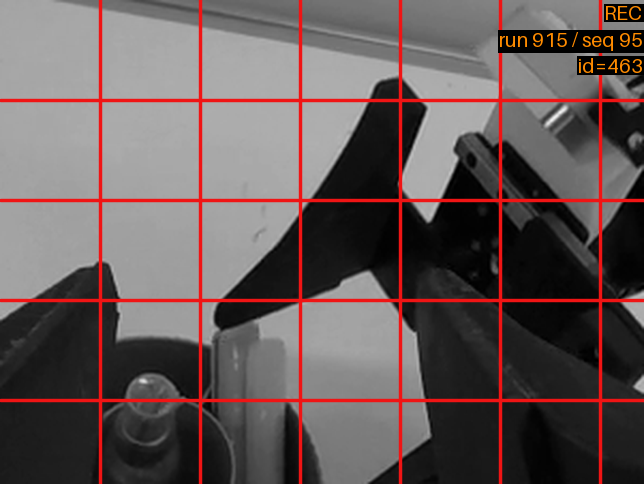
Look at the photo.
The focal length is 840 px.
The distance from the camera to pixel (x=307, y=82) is 67 cm.
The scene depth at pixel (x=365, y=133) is 32 cm.
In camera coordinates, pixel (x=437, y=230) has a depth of 34 cm.
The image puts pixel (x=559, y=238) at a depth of 28 cm.
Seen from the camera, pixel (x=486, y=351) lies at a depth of 10 cm.
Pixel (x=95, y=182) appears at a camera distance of 56 cm.
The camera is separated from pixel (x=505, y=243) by 32 cm.
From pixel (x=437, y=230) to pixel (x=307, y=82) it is 36 cm.
